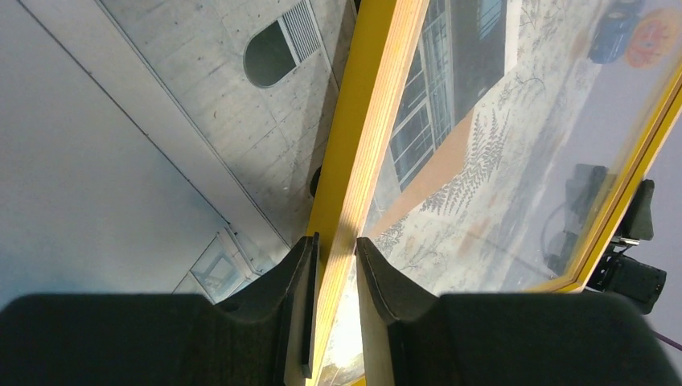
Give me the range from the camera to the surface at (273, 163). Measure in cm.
Looks like 12.8cm.
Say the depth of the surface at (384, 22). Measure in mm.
Looks like 122mm.
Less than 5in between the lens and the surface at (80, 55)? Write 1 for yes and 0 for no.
1
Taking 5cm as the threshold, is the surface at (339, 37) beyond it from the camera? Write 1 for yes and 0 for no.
1
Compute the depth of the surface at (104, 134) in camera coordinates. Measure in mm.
About 84mm from the camera.
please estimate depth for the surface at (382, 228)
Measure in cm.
About 21.2cm from the camera.
